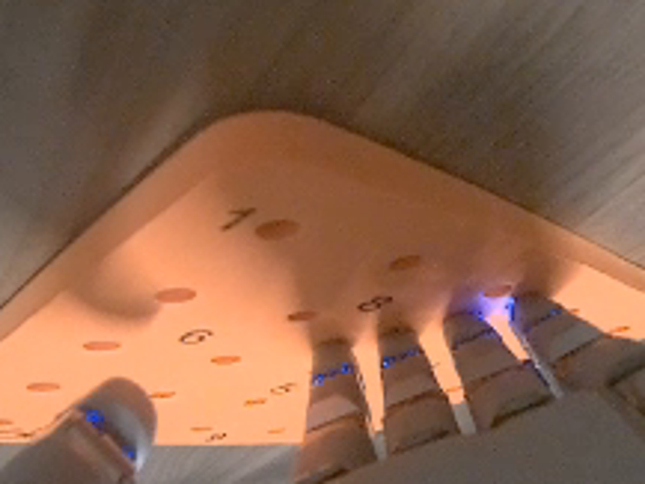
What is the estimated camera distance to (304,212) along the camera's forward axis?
9.4cm

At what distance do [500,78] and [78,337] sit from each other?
0.084 meters

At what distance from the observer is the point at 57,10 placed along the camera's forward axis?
7.5 centimetres

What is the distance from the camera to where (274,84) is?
0.085 m

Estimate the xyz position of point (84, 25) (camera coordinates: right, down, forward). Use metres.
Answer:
(-0.025, -0.021, 0.077)

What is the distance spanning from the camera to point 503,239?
0.106 m

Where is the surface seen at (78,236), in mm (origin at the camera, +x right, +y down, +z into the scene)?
(-37, -1, 110)

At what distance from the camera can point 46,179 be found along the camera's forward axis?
100mm

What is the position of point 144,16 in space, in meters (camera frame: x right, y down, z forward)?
(-0.019, -0.022, 0.076)

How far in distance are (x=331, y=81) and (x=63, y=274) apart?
0.181 feet

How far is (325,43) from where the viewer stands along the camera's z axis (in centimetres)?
8.0

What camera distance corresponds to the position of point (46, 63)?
8.2 cm

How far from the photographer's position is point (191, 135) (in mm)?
93

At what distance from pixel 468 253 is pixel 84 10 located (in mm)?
64

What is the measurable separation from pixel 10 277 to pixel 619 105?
0.103 m

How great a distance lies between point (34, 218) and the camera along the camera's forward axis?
10.7 cm
